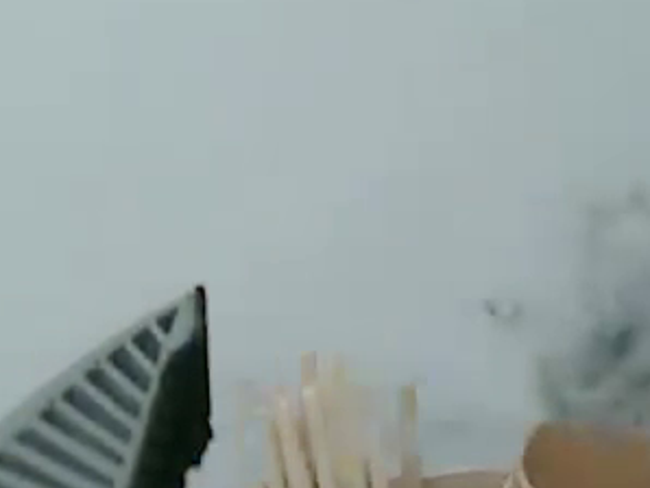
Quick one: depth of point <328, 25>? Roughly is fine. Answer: It's about 17 inches away.
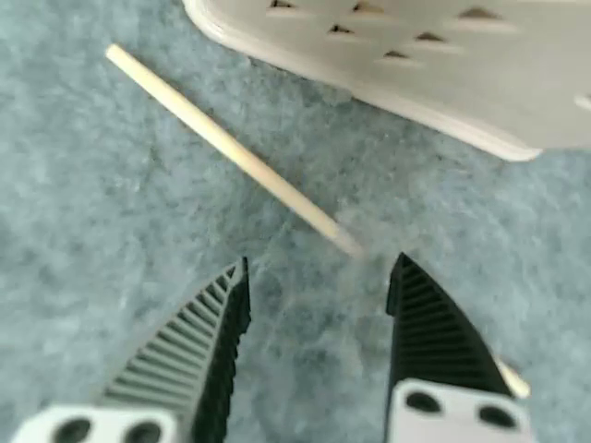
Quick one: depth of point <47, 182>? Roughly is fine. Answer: It's about 5 inches away.
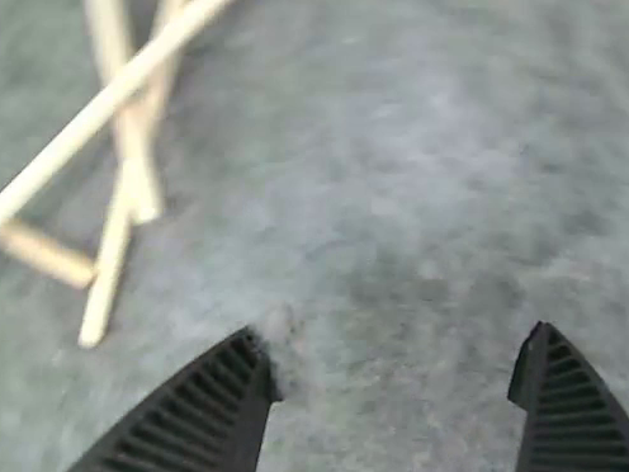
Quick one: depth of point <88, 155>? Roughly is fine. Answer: It's about 6 inches away.
